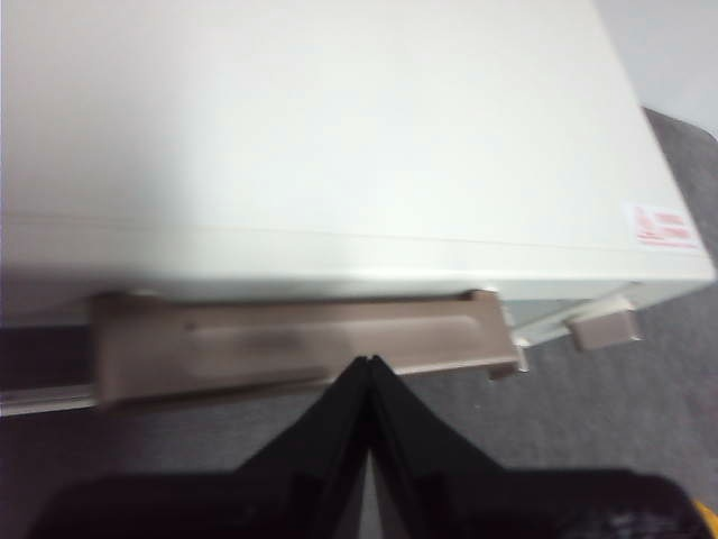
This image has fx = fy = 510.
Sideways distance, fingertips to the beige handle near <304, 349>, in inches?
left by 0.7

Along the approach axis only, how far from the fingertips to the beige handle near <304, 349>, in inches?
0.7

